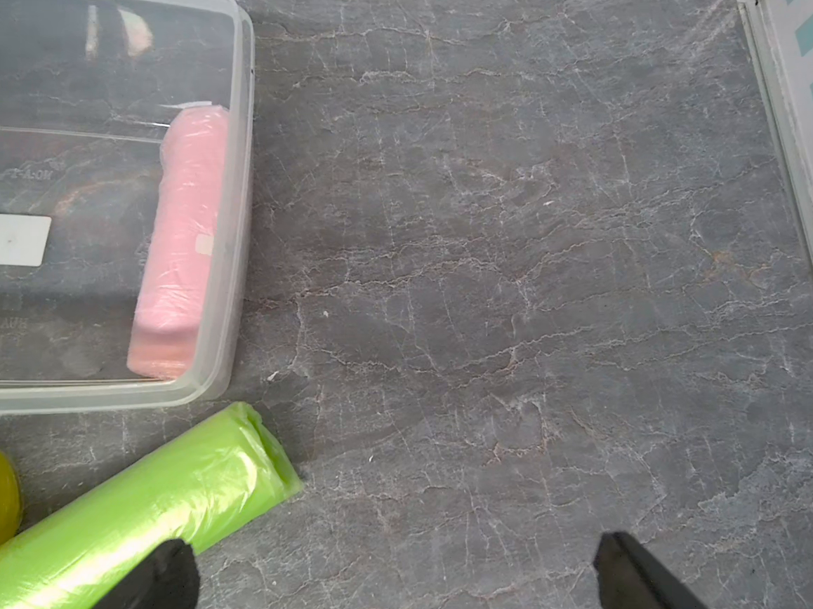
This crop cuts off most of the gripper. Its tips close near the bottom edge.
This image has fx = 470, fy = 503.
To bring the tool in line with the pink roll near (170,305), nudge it left.
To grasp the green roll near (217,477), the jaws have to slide left.
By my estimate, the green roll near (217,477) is 224 millimeters from the camera.
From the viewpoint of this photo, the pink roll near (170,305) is 242 millimeters away.
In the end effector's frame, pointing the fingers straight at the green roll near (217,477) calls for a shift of 85 millimeters left and 79 millimeters down.
